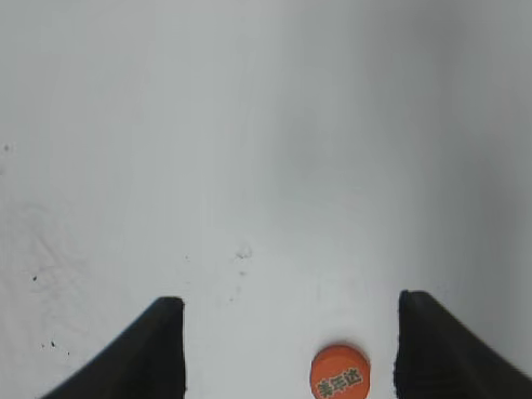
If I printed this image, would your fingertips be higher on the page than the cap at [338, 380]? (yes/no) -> Yes
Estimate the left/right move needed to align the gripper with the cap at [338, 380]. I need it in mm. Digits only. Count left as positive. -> -24
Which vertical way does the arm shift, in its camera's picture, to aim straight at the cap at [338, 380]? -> down
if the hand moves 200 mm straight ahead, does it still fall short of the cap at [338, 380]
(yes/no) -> No
